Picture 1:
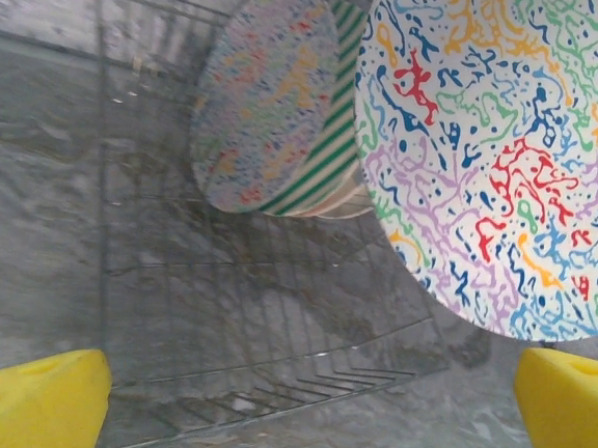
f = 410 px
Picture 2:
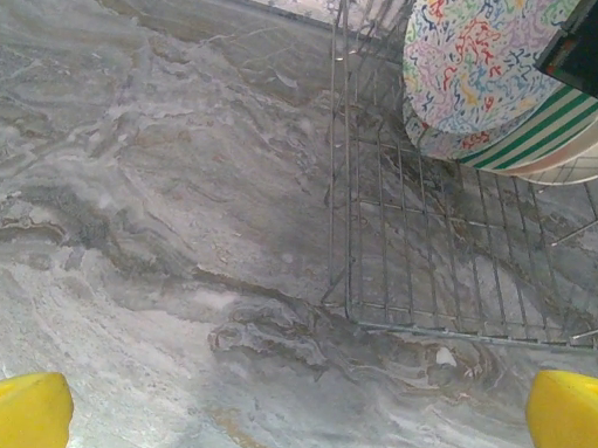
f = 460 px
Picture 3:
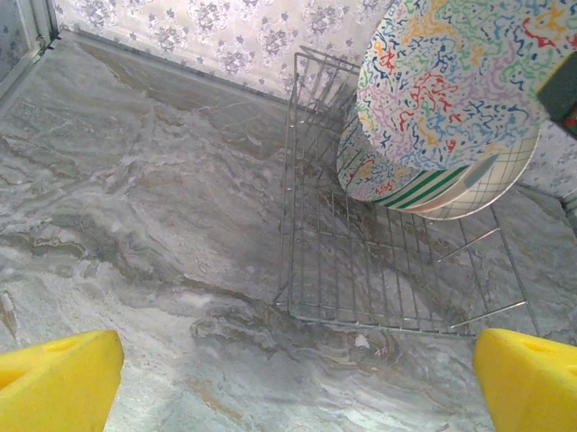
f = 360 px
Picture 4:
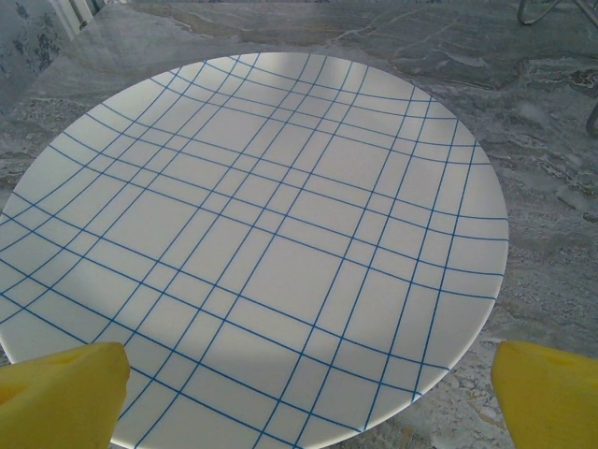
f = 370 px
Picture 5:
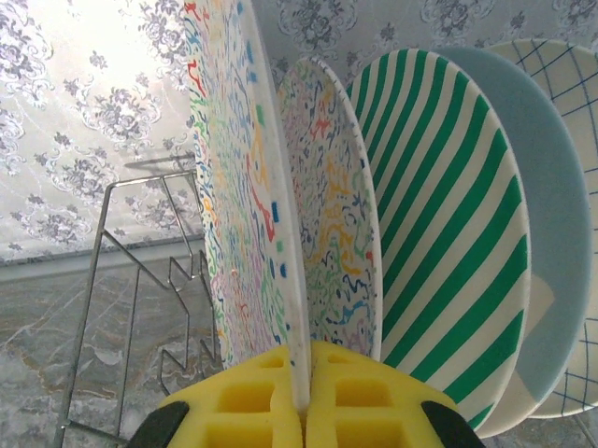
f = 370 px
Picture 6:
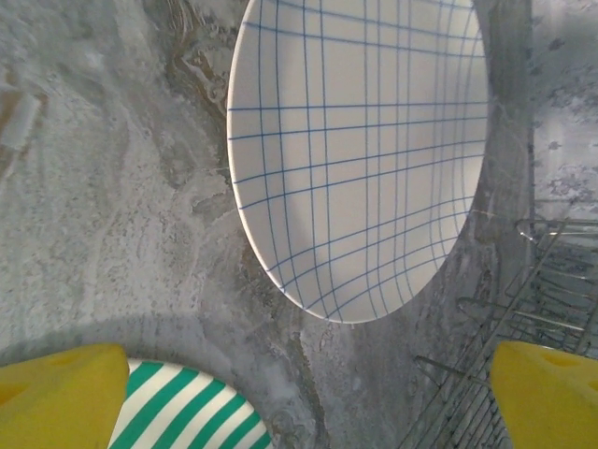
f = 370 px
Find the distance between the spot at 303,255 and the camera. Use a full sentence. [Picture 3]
Judging by eye, the spot at 303,255 is 0.512 meters from the camera.
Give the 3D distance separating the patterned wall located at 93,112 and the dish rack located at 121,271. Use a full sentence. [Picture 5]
The vector from the patterned wall located at 93,112 to the dish rack located at 121,271 has a length of 0.176 meters.
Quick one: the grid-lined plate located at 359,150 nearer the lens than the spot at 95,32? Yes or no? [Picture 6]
No
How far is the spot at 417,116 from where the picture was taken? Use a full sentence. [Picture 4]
The spot at 417,116 is at a depth of 0.229 meters.
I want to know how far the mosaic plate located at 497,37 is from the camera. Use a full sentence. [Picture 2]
The range from the camera to the mosaic plate located at 497,37 is 0.414 meters.
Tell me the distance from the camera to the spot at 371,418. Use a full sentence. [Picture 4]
The camera's distance to the spot at 371,418 comes out to 0.123 meters.
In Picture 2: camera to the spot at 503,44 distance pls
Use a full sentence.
Seen from the camera, the spot at 503,44 lies at a depth of 0.411 meters.
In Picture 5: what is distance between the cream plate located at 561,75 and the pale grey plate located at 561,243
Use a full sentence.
The 3D distance between the cream plate located at 561,75 and the pale grey plate located at 561,243 comes to 0.113 meters.
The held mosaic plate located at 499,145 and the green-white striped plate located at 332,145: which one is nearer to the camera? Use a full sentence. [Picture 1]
Comparing how far the held mosaic plate located at 499,145 and the green-white striped plate located at 332,145 are from the camera, the nearer is the held mosaic plate.
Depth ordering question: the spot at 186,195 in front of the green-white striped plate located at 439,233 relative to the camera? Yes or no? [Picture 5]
No
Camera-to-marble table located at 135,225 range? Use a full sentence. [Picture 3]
The camera's distance to the marble table located at 135,225 comes out to 0.448 meters.
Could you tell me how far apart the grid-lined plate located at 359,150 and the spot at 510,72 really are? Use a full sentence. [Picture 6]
In the real scene, the grid-lined plate located at 359,150 and the spot at 510,72 are separated by 0.236 meters, point to point.
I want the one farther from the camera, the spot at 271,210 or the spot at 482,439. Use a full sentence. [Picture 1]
Of the spot at 271,210 and the spot at 482,439, the one sitting further away is the spot at 482,439.
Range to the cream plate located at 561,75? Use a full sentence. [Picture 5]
The cream plate located at 561,75 has a depth from the camera of 0.206 meters.
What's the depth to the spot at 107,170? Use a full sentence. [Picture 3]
Judging by eye, the spot at 107,170 is 0.473 meters from the camera.
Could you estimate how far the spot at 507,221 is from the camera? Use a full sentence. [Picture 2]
Seen from the camera, the spot at 507,221 lies at a depth of 0.551 meters.
